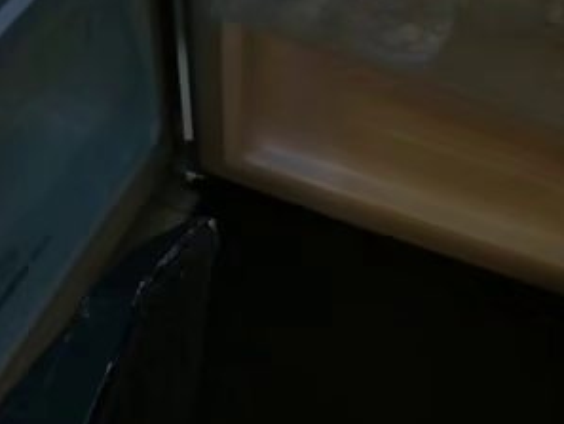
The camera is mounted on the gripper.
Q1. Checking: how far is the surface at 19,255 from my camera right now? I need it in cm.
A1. approx. 54.6 centimeters

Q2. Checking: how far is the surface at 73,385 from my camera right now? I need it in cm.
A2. approx. 7.6 centimeters

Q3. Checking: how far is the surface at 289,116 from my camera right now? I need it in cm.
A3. approx. 61.2 centimeters

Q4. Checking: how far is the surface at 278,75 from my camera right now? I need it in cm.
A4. approx. 57.9 centimeters

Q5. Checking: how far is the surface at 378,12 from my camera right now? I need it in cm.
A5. approx. 38.6 centimeters

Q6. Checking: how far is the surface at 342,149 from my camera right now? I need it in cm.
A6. approx. 62.0 centimeters

